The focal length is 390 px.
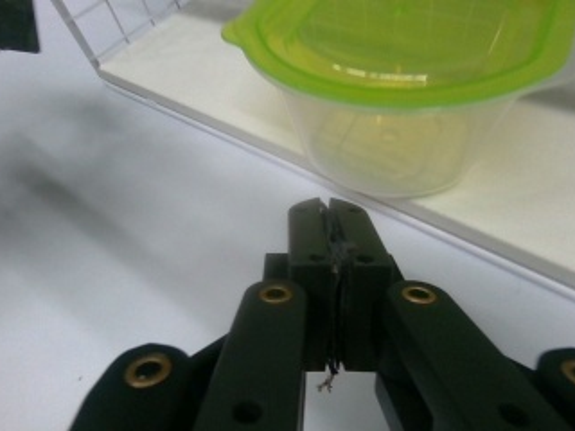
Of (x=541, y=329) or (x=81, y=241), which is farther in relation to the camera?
(x=81, y=241)

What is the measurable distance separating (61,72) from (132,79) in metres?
0.089

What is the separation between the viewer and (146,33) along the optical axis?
0.886 feet

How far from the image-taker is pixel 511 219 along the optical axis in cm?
14.7

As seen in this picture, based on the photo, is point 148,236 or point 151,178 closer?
point 148,236

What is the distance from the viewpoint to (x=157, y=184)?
0.671 feet

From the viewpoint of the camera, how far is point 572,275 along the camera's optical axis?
134 mm

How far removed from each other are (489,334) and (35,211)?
222mm

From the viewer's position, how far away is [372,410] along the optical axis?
0.422ft

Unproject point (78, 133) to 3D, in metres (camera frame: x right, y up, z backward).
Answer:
(-0.130, 0.051, -0.240)

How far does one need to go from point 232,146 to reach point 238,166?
16 mm

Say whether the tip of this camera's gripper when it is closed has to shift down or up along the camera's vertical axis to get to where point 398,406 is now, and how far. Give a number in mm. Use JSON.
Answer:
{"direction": "down", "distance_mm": 24}

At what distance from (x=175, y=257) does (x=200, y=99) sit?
3.69 inches

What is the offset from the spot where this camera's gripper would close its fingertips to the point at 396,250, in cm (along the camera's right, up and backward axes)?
(3.7, -0.6, -5.0)

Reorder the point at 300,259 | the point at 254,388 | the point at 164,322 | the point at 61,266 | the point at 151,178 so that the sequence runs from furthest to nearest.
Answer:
the point at 151,178, the point at 61,266, the point at 164,322, the point at 300,259, the point at 254,388

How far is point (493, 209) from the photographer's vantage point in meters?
0.151

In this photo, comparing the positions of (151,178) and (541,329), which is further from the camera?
(151,178)

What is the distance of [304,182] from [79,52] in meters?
0.230

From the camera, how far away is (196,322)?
0.511 feet

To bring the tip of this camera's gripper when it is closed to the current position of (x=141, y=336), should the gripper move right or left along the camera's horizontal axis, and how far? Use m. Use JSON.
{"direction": "left", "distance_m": 0.067}

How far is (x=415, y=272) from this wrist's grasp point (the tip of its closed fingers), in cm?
6.2

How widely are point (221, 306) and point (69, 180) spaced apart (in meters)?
0.125

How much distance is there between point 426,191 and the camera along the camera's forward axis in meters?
0.160

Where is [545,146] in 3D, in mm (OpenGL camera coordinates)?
(108, 29, -164)

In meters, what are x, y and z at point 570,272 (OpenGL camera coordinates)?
(0.097, -0.019, -0.134)

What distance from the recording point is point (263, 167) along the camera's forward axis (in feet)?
0.659

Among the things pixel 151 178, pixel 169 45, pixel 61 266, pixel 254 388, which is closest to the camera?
pixel 254 388
